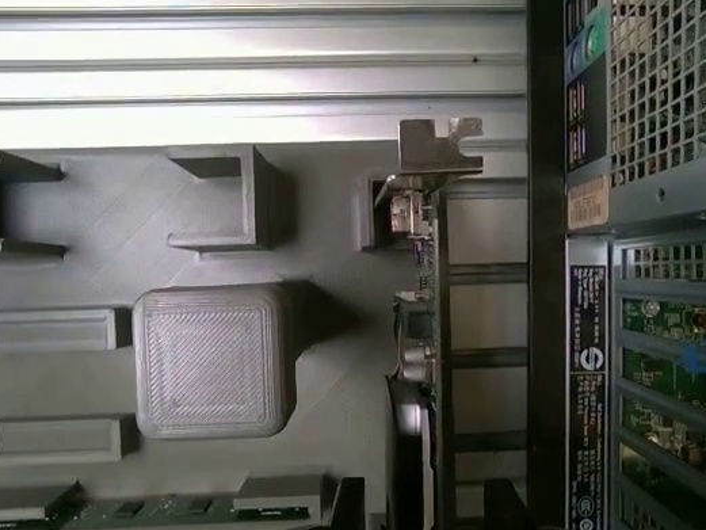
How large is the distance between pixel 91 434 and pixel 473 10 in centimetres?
25.2

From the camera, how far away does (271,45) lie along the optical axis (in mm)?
249

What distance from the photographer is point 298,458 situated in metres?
0.235

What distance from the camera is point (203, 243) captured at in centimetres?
20.2

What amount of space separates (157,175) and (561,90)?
0.588 feet

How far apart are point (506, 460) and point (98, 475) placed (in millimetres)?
183

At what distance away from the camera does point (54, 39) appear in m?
0.252

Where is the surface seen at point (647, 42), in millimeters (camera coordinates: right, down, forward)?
(90, -68, 159)

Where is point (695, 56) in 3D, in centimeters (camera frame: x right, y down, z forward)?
(8.9, -5.4, 13.5)

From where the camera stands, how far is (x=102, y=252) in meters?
0.239

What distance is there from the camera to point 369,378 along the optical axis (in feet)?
0.775

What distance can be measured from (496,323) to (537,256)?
36 mm

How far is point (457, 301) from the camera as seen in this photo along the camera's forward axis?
0.243 meters

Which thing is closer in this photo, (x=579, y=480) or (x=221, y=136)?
(x=579, y=480)

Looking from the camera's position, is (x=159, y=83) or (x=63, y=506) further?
(x=159, y=83)

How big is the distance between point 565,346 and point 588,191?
0.220 ft

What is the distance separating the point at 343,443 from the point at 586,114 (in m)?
0.171

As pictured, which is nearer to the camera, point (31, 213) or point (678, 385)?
point (678, 385)

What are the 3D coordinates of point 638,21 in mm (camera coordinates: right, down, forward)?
(90, -76, 164)

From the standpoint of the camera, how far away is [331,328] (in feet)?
0.779

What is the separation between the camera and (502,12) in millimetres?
246
